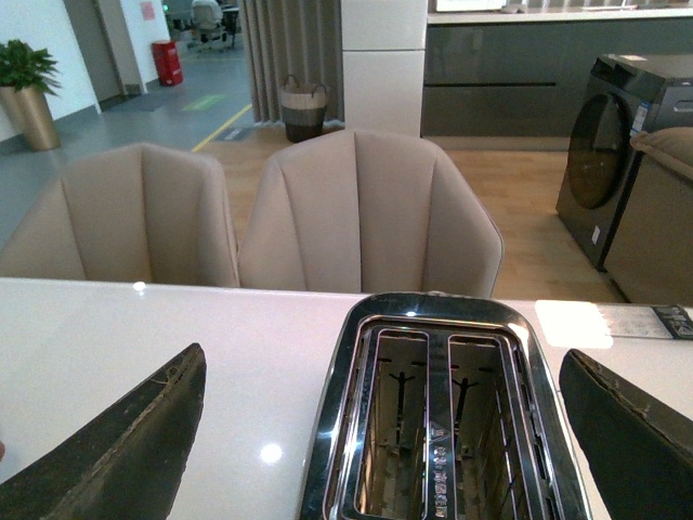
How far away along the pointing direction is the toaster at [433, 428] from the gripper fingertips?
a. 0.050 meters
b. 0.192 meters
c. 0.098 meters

c

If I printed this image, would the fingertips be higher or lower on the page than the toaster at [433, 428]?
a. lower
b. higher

b

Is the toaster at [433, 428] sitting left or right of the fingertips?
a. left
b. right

b

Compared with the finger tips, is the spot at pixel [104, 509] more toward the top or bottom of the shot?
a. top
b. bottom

b

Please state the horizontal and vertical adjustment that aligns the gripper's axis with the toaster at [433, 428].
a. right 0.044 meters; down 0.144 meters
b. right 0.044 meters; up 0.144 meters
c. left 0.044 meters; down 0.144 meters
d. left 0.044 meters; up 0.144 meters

a

